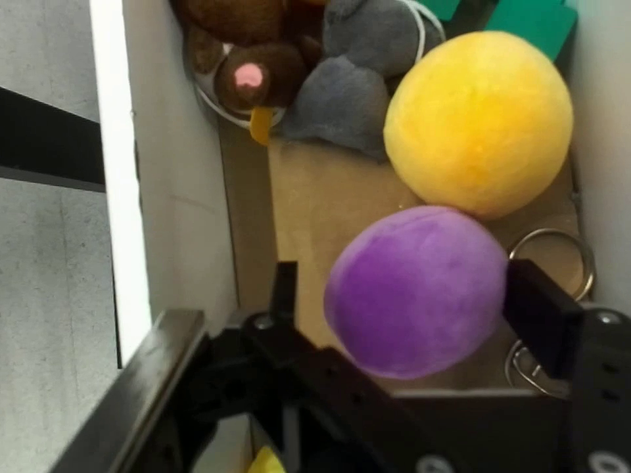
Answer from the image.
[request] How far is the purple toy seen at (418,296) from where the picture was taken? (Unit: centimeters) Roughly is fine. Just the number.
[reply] 15
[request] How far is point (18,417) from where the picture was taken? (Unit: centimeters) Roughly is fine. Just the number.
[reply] 77
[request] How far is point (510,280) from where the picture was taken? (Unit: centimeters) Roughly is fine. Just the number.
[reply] 16
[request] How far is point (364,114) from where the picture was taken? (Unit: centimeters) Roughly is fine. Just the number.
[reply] 19
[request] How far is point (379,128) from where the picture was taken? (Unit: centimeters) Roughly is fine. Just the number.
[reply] 19
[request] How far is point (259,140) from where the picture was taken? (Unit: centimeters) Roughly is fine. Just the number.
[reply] 20
